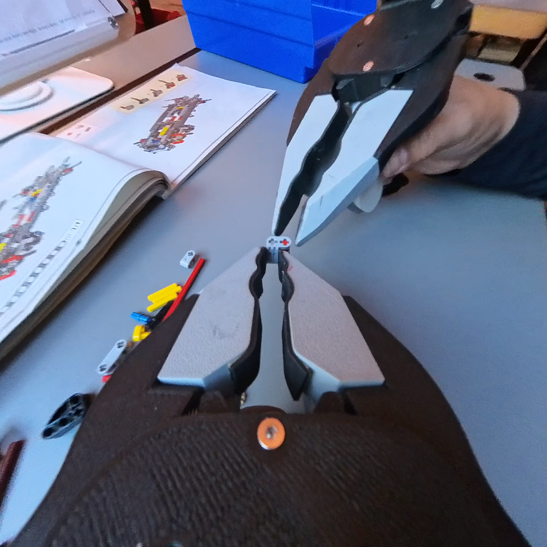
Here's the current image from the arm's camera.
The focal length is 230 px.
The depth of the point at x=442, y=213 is 24cm.
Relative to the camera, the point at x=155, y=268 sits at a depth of 20cm.
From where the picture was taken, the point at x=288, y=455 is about 5cm away.
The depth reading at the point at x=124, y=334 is 17cm.
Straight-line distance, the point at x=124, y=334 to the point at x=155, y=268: 6cm.
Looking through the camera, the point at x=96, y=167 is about 22cm away.
